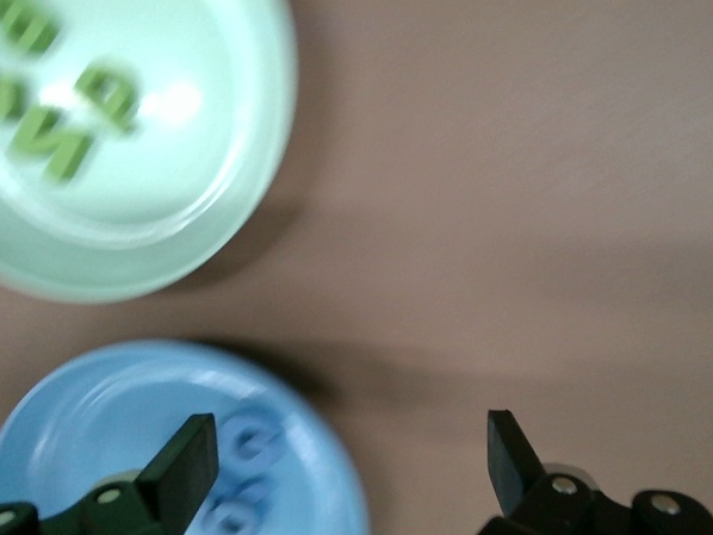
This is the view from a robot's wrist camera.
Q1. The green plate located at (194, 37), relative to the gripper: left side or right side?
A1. left

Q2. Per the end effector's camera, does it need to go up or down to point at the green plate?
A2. up

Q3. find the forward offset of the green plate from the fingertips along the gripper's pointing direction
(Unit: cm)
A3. 7.3cm

